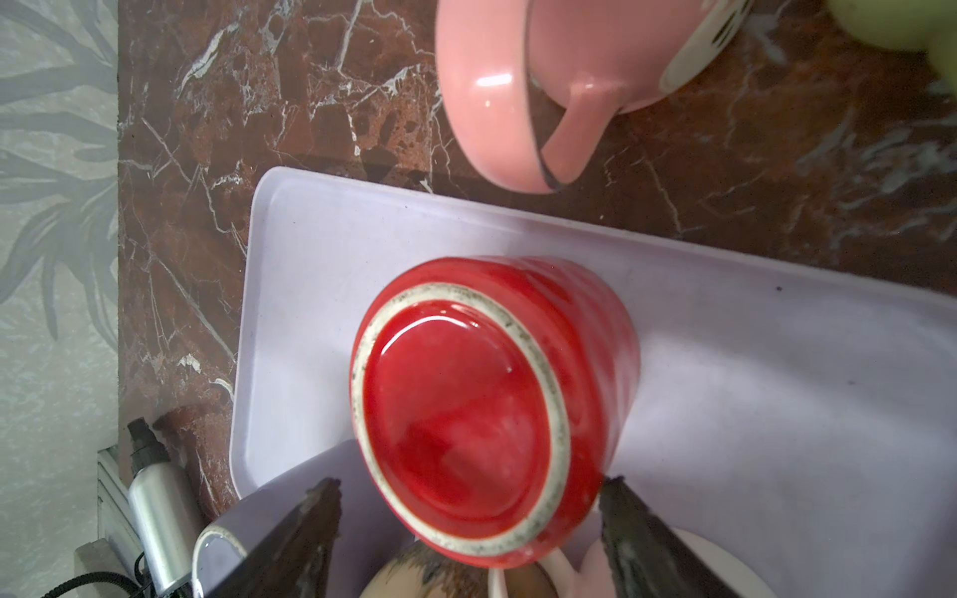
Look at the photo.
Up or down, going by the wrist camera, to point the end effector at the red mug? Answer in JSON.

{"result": "up"}

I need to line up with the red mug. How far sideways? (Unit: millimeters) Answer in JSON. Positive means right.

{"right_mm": 8}

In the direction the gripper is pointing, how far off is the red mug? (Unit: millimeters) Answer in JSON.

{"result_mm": 5}

